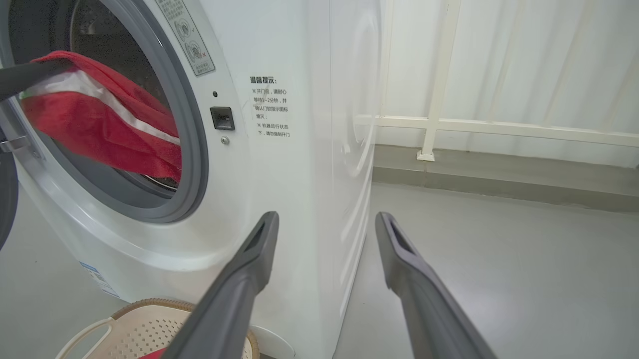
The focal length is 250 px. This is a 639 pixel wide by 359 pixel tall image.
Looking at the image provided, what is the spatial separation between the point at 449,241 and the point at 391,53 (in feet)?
2.22

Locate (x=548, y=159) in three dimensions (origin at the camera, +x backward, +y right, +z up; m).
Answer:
(-0.933, 0.922, 0.077)

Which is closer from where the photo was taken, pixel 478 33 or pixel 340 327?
pixel 340 327

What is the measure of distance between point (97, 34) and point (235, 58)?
388 millimetres

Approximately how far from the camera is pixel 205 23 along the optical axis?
182 millimetres

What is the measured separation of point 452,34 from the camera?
741 millimetres

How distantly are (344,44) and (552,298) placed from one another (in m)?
0.71

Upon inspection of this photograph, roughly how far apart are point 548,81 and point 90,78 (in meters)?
1.19

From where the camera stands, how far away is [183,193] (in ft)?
0.97

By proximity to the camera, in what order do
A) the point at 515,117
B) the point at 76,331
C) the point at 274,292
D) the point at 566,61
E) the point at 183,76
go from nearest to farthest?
1. the point at 183,76
2. the point at 274,292
3. the point at 76,331
4. the point at 566,61
5. the point at 515,117

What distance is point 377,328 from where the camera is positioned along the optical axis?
49.2 centimetres

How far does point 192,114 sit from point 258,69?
4.05 inches

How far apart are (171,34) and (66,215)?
0.43 m

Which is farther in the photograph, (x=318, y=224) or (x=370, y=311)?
(x=370, y=311)

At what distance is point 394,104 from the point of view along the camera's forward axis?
962 mm

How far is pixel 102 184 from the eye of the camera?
378 millimetres

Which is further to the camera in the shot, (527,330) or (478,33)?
(478,33)

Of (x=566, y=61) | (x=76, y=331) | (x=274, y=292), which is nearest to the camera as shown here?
(x=274, y=292)

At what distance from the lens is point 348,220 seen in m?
0.38

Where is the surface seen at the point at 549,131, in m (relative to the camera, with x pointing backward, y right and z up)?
(-0.815, 0.813, 0.163)

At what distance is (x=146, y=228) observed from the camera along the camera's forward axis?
1.237ft

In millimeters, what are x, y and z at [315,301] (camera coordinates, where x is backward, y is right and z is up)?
(-286, -1, -145)

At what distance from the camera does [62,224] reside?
0.45 meters
